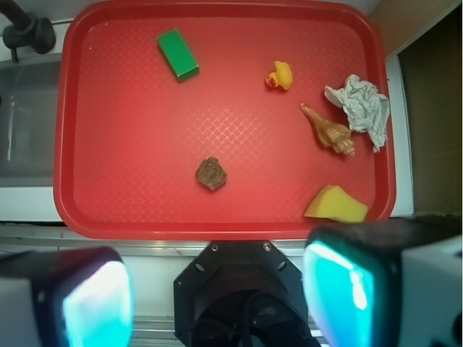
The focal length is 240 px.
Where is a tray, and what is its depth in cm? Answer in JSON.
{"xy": [129, 210], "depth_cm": 28.9}
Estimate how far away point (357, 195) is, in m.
0.295
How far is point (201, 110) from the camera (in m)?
0.300
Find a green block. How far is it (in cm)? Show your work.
Location: (177, 54)
Endpoints: (167, 61), (189, 49)
Span in the image = √((189 - 167)² + (61 - 49)²) = 25 px
Real span ≈ 3.1 cm
Distance from the camera = focal length · real span / span in the image = 240 · 3.1 / 25 = 29.8 cm
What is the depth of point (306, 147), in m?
0.299
